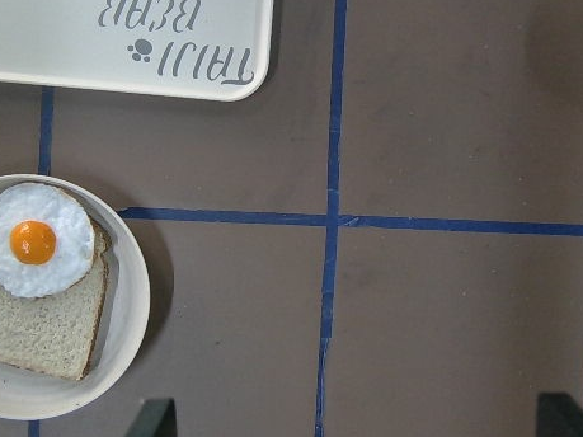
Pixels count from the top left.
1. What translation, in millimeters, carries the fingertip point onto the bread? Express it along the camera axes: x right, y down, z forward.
(-232, 56, 324)
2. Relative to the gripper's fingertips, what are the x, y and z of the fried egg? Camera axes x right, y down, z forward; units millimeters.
(-228, -22, 308)
